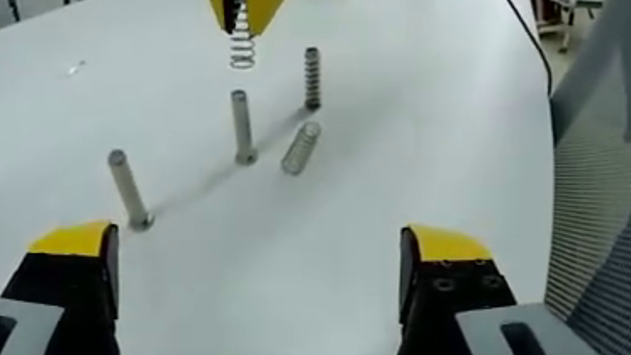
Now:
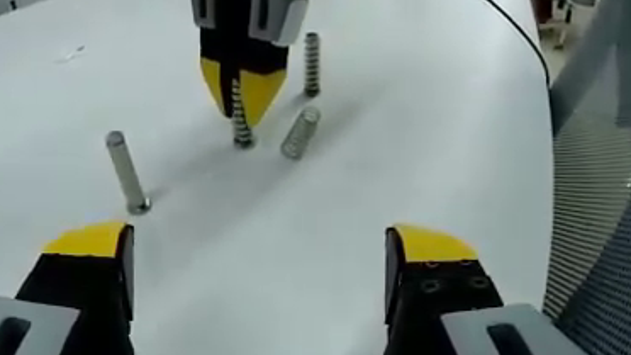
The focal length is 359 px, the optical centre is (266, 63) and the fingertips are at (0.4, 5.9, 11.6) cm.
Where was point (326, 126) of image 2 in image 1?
[327, 140]
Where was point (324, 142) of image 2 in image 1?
[325, 155]
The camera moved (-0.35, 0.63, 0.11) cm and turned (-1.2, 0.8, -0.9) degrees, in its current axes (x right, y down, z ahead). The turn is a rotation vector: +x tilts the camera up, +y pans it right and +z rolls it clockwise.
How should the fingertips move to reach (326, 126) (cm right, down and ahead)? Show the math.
Same point in image 1: (327, 140)
Lens distortion: small
Corrected for the turn = (327, 140) rotated by (1.2, -0.8, 0.9) degrees = (320, 133)
Disparity in y = 133 − 126 = 7 px, too small to triangulate
Depth by eye ≈ 29.1 cm
Right of the camera ≈ 4.9 cm
Down from the camera ≈ 5.3 cm
Offset = (right, down, depth) − fingertips = (4.9, 5.3, 29.1) − (0.4, 5.9, 11.6) = (4.5, -0.6, 17.5) cm
Between the fingers? no
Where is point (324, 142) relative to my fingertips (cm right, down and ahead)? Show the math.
Same point in image 1: (325, 155)
Lens distortion: small
Corrected for the turn = (325, 155) rotated by (1.2, -0.8, 0.9) degrees = (318, 148)
Disparity in x = 318 − 324 = -6 px, too small to triangulate
Depth by eye ≈ 27.1 cm
Right of the camera ≈ 4.4 cm
Down from the camera ≈ 6.2 cm
Offset = (right, down, depth) − fingertips = (4.4, 6.2, 27.1) − (0.4, 5.9, 11.6) = (4.0, 0.3, 15.5) cm
Between the fingers? no
